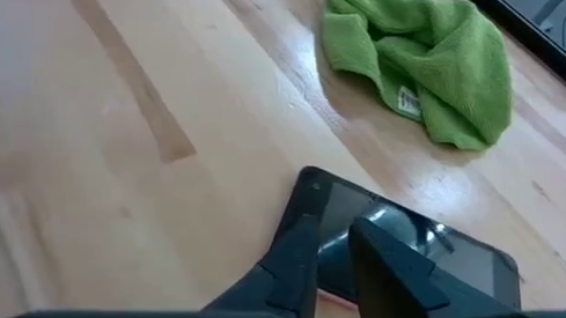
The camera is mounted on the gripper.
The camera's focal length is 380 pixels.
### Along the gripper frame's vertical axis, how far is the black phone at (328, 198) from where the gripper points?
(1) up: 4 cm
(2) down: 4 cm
(2)

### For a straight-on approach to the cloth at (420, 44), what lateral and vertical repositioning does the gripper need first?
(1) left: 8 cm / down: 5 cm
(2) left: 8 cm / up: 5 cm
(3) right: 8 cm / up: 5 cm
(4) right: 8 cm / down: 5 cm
(3)

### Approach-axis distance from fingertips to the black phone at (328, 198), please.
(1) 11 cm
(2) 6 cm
(1)

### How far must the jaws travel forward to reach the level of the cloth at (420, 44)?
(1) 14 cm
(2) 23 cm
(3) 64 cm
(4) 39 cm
(2)

